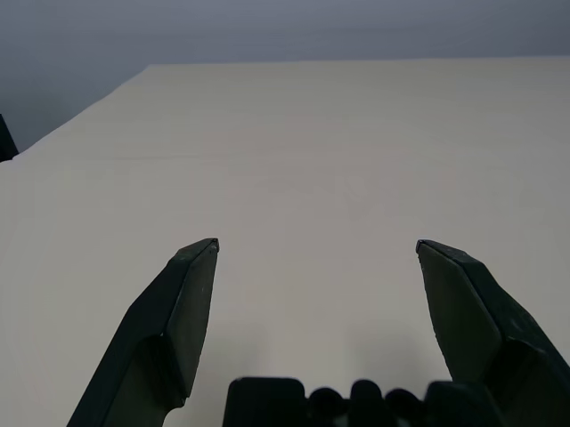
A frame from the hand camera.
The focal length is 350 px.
[INFO] camera range to the spot at pixel column 510, row 94 (millimetres): 567
[INFO] camera range to the spot at pixel column 7, row 317 (millimetres): 199
[INFO] camera range to the spot at pixel column 531, row 36 (millimetres): 772
[INFO] camera range to the spot at pixel column 527, row 184 (millimetres): 327
[INFO] camera range to the spot at pixel column 314, row 227 (millimetres): 272
[INFO] camera range to the spot at pixel column 58, row 212 (millimetres): 298
[INFO] the spot at pixel column 531, row 36 distance from the spot at pixel column 268, row 250 (millimetres): 879
[INFO] the spot at pixel column 268, row 250 depth estimate (millimetres): 248
